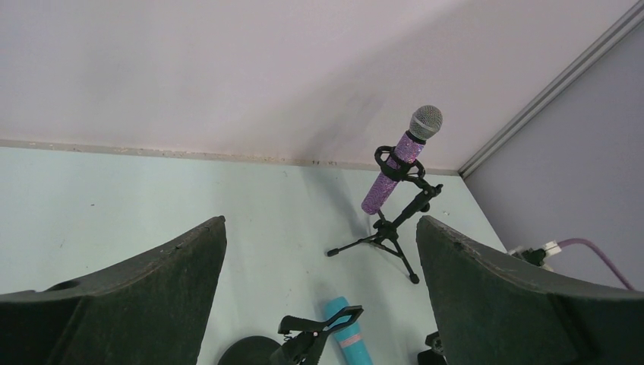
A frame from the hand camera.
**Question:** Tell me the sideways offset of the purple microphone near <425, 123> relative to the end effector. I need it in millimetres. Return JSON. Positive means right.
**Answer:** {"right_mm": 166}

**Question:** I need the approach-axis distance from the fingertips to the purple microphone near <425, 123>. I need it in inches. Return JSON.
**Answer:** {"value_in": 13.0}

